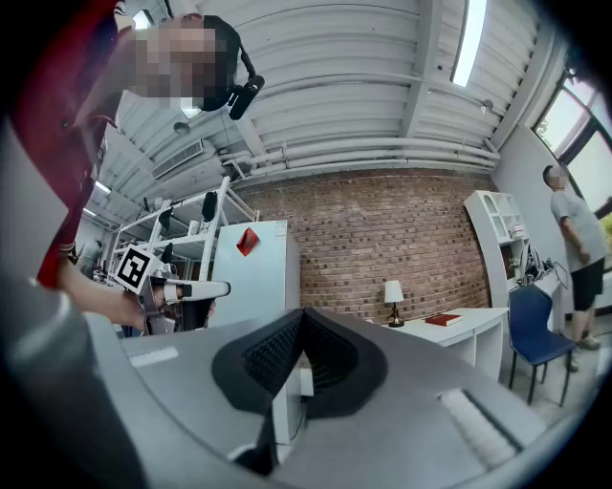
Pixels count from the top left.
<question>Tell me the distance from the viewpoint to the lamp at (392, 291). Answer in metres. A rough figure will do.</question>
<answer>1.0</answer>
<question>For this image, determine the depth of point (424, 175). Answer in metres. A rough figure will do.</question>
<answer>1.5</answer>
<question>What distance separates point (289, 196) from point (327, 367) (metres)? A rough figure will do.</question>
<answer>1.9</answer>
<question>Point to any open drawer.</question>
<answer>Can't see any open drawer.</answer>
